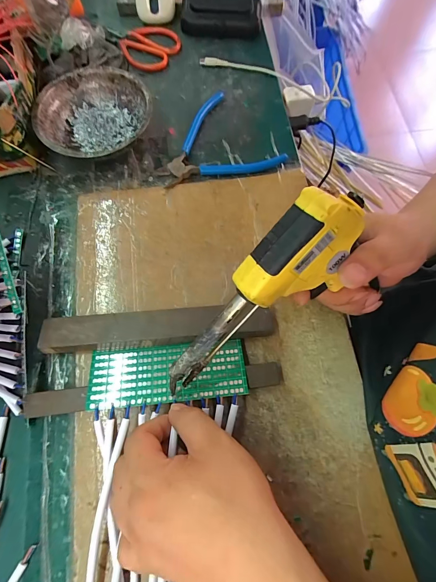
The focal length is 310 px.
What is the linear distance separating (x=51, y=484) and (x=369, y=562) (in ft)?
0.858

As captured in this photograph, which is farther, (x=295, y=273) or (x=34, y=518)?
(x=34, y=518)

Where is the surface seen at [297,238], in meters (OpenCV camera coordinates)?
(0.048, -0.032, 0.185)

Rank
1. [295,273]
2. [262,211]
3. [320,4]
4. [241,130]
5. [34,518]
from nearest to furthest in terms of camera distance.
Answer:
[295,273]
[34,518]
[262,211]
[241,130]
[320,4]

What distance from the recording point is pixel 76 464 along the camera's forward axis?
25.9cm

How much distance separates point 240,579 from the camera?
157 mm

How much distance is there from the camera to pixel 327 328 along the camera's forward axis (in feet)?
0.976

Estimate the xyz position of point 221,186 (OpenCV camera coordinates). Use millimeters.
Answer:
(4, -120, 351)

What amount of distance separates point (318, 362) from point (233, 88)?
14.16 inches

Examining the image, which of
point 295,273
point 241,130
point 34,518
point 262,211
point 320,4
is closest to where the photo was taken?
point 295,273

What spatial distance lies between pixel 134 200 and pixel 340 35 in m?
1.404

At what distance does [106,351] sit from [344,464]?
229 millimetres

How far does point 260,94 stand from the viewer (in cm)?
40.2

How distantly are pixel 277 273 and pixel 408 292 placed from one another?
0.147 meters

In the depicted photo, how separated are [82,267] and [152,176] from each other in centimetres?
13.3

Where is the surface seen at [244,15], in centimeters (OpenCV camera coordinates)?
(3.6, -37.5, 41.7)

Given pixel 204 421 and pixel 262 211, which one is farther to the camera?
pixel 262 211

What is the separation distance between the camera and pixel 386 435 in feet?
0.789

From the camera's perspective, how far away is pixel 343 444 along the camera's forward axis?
265 millimetres

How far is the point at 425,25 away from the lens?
189.0cm

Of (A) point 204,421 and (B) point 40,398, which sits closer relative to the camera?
(A) point 204,421

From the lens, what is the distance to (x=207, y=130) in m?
0.379

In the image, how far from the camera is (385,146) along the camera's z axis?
1.467 meters
